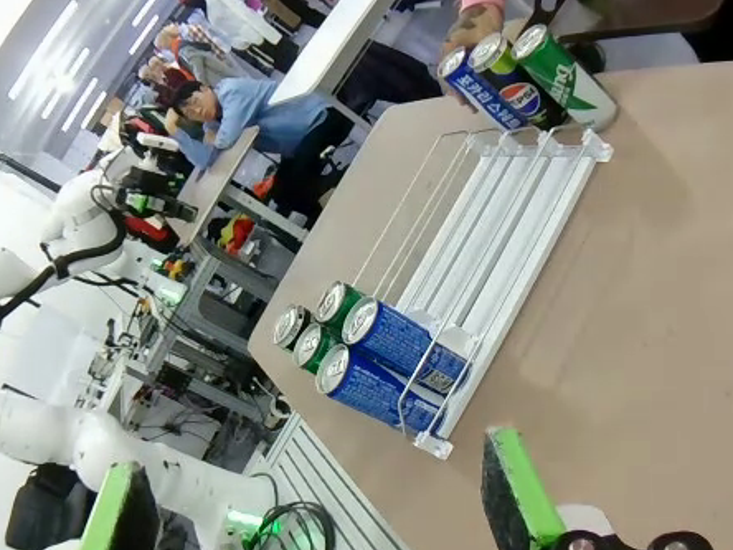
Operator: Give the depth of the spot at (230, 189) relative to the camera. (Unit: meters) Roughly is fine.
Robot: 2.70
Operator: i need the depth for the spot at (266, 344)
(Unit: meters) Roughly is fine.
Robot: 1.14
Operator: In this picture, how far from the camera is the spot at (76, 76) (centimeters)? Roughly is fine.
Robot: 462
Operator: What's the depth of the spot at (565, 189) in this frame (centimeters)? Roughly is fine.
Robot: 64
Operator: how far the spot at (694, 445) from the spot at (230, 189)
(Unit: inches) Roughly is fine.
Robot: 100
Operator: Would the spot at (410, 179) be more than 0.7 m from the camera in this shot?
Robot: Yep.
